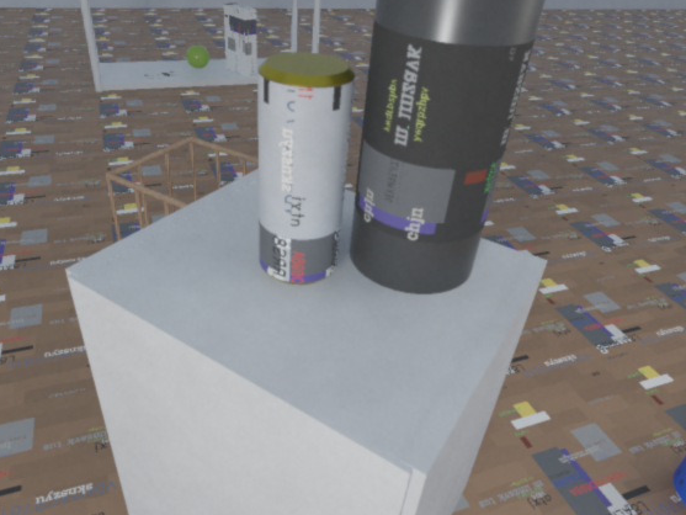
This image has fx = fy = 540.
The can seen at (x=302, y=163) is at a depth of 11.7 in.
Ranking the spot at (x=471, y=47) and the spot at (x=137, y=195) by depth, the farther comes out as the spot at (x=137, y=195).
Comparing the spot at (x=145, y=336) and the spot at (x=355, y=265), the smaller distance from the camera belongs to the spot at (x=145, y=336).
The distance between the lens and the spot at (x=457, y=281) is 14.1 in.
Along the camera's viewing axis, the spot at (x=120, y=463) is 17.5 in out.
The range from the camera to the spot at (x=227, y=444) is 12.8 in.
